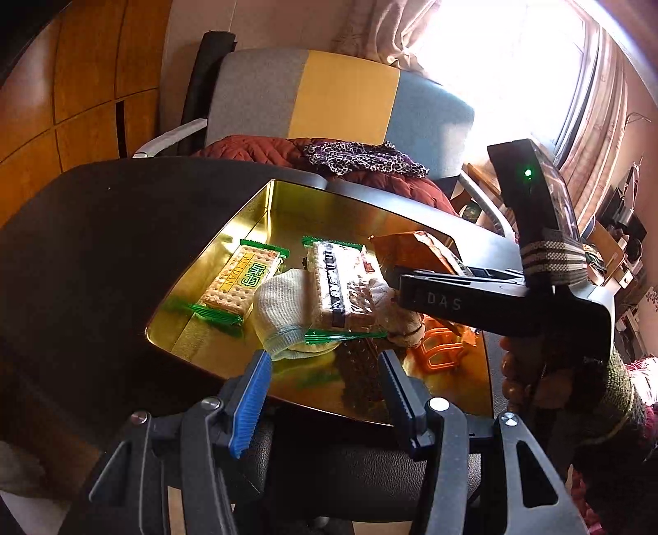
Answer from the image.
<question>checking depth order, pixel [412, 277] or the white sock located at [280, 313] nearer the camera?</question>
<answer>Pixel [412, 277].</answer>
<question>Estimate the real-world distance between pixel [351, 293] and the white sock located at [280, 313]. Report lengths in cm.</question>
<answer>5.7 cm.</answer>
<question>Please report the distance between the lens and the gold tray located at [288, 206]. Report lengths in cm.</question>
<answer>34.9 cm.</answer>
